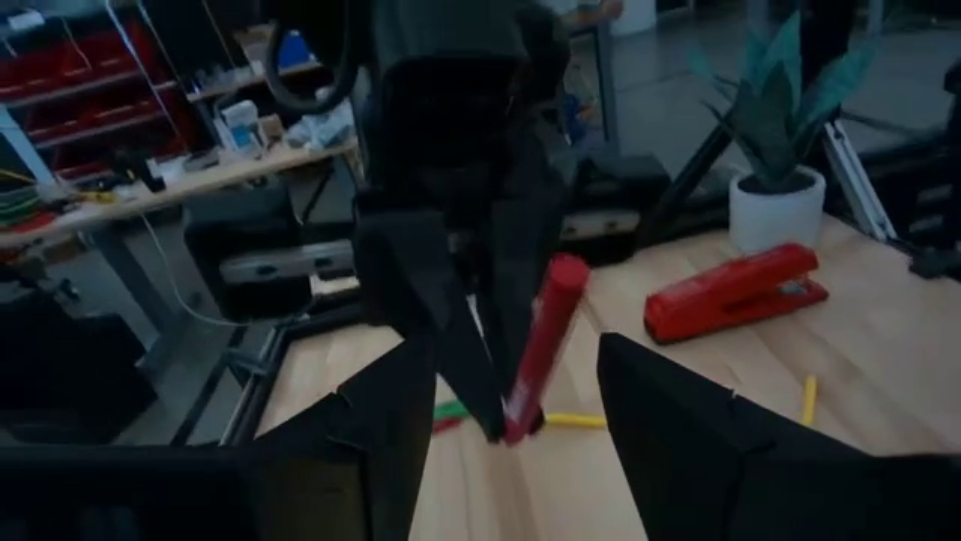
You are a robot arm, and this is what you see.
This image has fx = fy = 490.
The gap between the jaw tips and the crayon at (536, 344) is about 0.2 in.
